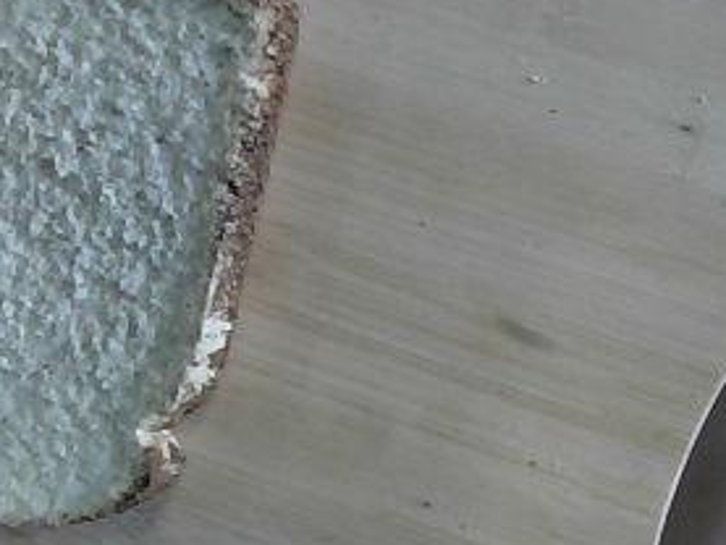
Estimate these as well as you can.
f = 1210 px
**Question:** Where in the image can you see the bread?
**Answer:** column 27, row 216

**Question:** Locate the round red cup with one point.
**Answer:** Not in this picture.

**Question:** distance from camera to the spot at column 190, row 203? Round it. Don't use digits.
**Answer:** Twelve inches.

